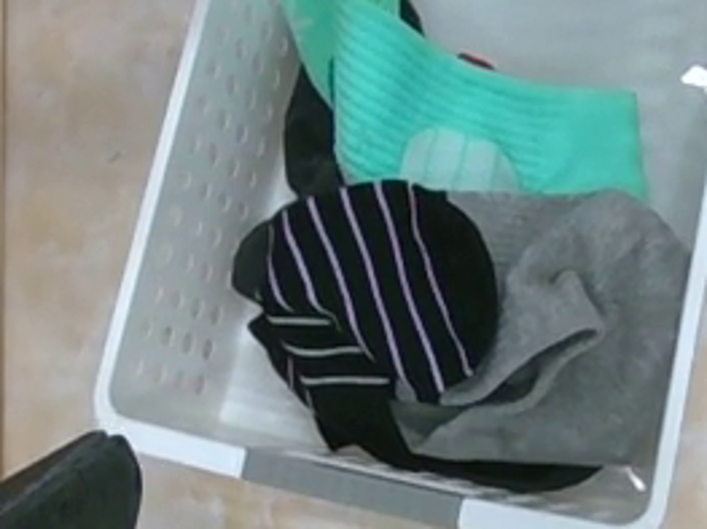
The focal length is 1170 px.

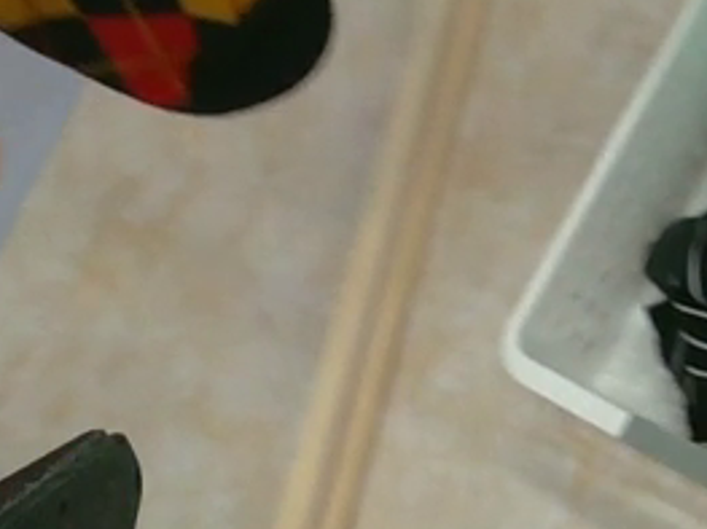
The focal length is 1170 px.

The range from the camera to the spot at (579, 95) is 23.0 in.
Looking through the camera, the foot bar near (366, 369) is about 22.3 in away.
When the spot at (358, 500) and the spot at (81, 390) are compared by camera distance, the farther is the spot at (81, 390).
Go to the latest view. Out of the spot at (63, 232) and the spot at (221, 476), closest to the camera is the spot at (221, 476).
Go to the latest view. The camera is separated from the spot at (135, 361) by 26.8 in.
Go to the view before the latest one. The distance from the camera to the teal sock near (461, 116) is 17.5 in.
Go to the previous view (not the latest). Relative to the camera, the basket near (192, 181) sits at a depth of 18.2 in.
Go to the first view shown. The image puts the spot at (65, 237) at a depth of 21.8 in.
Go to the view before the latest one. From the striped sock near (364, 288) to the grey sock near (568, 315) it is 2.9 in.
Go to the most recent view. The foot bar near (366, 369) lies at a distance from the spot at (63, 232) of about 10.6 in.
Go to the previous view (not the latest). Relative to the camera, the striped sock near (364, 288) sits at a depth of 16.2 in.
